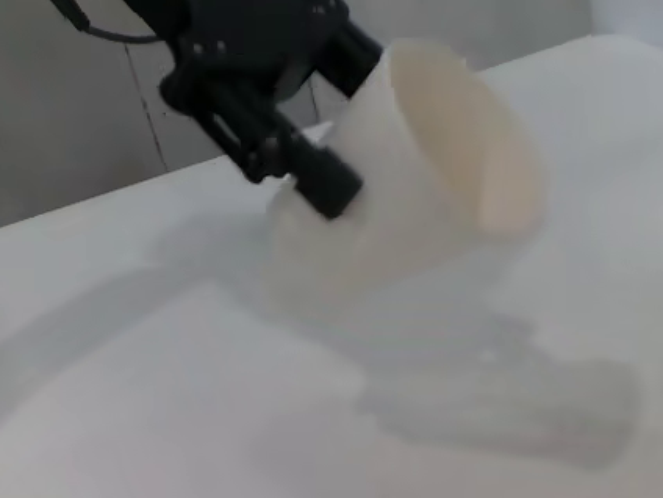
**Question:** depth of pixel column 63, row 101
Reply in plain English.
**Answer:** Pixel column 63, row 101 sits about 1.83 m away.

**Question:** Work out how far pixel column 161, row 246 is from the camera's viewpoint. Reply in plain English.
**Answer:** Roughly 0.62 m from the viewpoint.

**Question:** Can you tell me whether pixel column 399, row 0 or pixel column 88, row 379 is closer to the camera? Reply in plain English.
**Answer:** Pixel column 88, row 379 is closer.

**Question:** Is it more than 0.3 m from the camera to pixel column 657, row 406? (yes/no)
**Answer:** Yes.

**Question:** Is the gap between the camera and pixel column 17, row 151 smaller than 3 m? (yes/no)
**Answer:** Yes.

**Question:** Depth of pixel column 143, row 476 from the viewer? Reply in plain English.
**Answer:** Close to 0.41 m.

